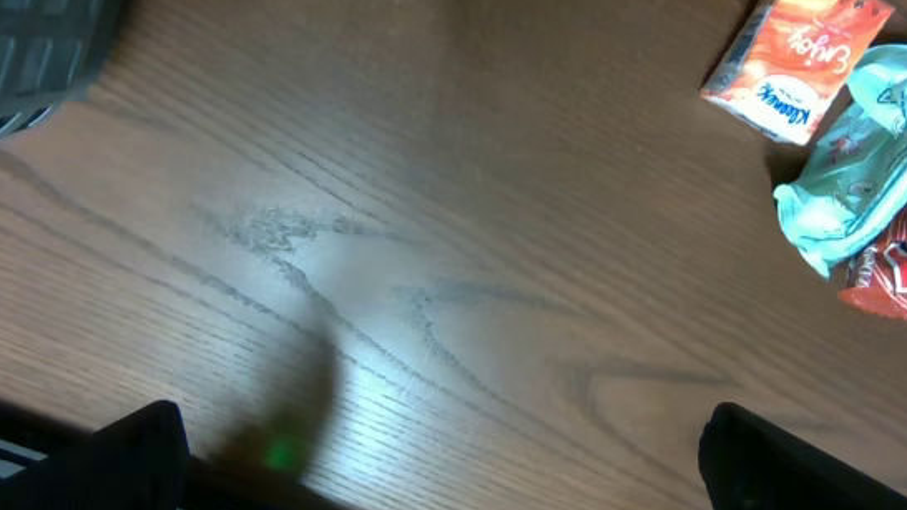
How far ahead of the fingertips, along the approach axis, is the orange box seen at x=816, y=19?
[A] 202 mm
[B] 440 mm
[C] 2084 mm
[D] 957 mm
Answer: [A] 202 mm
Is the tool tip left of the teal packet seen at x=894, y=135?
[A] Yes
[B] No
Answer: [A] Yes
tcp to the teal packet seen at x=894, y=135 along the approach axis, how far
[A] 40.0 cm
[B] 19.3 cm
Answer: [B] 19.3 cm
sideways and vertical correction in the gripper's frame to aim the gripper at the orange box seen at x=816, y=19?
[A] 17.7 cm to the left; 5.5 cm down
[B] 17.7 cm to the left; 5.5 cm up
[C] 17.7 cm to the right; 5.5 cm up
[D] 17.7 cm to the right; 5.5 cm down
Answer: [C] 17.7 cm to the right; 5.5 cm up
